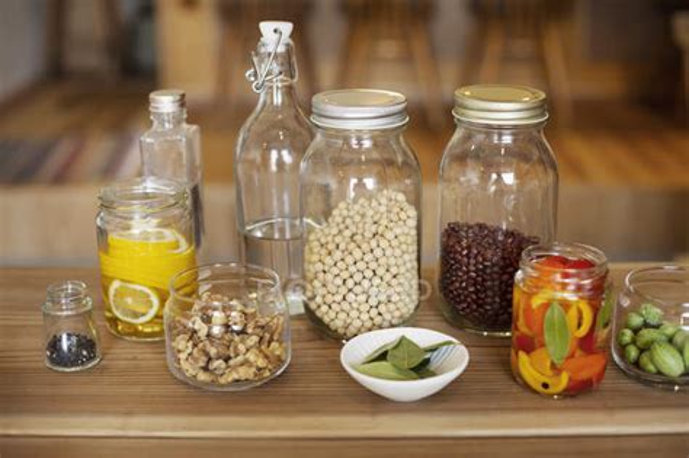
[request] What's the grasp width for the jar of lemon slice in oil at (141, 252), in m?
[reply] 0.08 meters
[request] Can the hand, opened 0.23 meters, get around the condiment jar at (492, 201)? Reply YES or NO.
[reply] YES
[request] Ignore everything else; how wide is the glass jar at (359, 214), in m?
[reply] 0.10 meters
